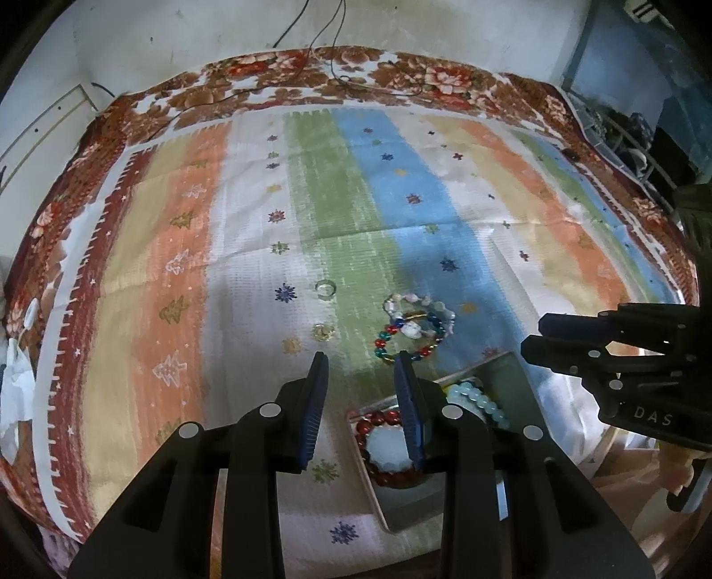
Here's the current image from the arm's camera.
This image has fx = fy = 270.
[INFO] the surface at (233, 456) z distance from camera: 0.057 m
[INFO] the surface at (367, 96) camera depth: 0.586 m
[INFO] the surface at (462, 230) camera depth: 0.348 m
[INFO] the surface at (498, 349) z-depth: 0.263 m
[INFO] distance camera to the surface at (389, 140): 0.460 m
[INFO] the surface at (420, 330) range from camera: 0.270 m
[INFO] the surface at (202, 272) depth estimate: 0.273 m
